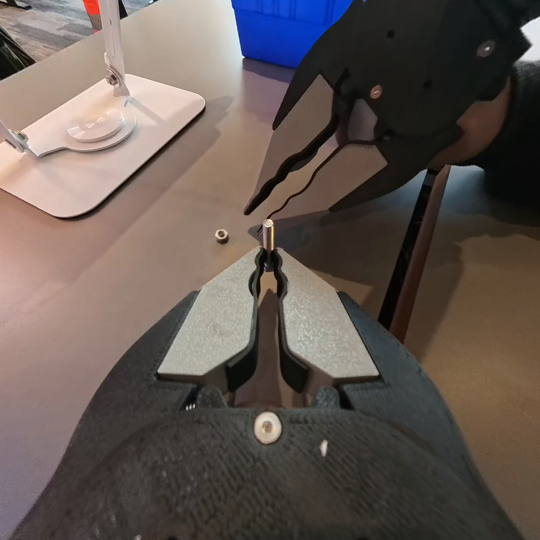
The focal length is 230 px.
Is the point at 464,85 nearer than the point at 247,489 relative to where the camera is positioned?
No

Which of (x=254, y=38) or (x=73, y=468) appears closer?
(x=73, y=468)

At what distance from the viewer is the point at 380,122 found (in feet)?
0.404

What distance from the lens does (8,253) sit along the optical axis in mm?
197

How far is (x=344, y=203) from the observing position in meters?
0.144

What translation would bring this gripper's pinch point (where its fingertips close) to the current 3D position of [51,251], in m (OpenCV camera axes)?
(-0.191, -0.001, 0.045)

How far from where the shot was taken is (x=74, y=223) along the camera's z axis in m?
0.210

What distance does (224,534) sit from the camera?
37mm

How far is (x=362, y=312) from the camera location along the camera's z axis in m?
0.085

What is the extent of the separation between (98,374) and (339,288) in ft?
0.593

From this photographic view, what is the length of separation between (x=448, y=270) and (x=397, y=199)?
0.262 ft

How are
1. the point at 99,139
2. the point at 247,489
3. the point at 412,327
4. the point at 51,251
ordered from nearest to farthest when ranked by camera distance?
the point at 247,489 < the point at 412,327 < the point at 51,251 < the point at 99,139

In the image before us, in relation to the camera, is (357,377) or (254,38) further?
(254,38)

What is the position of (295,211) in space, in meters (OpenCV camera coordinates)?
(0.018, -0.041, 0.160)

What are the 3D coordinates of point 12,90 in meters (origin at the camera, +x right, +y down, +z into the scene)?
(-0.357, -0.248, 0.314)

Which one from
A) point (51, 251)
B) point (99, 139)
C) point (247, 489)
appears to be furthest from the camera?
point (99, 139)

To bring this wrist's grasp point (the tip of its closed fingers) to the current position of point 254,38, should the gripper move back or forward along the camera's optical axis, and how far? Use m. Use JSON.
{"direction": "forward", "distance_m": 0.166}

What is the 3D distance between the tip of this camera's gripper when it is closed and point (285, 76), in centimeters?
31.0

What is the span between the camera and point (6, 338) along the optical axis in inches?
6.48

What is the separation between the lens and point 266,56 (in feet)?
1.081

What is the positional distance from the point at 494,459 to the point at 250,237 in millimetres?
213

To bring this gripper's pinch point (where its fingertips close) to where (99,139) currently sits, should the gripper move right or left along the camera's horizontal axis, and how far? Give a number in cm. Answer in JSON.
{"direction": "left", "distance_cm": 18.8}

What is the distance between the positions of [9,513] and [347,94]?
0.297 metres

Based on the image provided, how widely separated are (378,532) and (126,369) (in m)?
0.067

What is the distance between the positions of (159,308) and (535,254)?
1.014 ft

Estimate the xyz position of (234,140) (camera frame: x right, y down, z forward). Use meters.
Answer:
(-0.041, -0.149, 0.261)

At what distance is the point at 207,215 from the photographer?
213 mm
